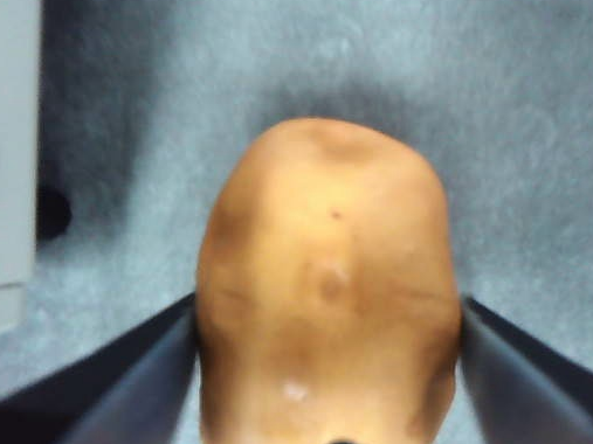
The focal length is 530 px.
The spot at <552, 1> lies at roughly 15 cm from the camera.
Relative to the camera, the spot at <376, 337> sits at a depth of 10 cm.
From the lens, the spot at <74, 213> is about 19 cm away.
